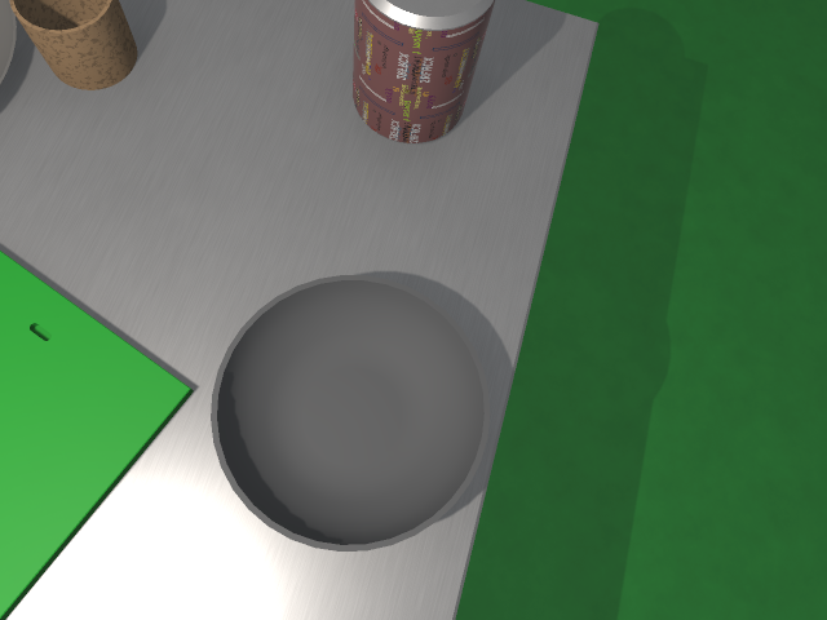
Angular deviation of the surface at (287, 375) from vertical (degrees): 59
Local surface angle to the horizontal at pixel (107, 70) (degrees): 88
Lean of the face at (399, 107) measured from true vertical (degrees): 0
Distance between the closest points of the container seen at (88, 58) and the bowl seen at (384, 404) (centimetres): 18.9
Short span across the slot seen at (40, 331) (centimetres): 0.5
